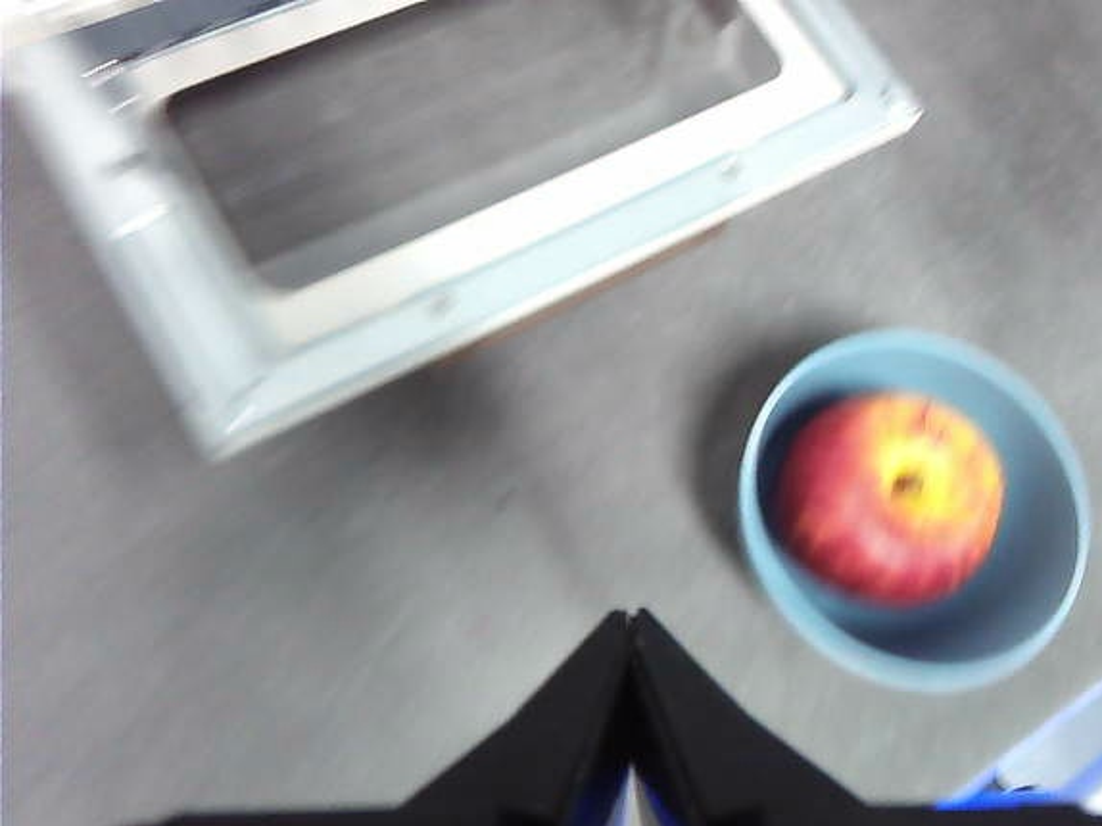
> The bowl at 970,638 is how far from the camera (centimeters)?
Approximately 29.6 cm.
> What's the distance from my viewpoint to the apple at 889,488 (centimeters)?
Approximately 29.3 cm.
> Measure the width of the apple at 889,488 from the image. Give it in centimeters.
Approximately 7.2 cm.
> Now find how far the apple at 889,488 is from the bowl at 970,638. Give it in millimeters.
Approximately 58 mm.
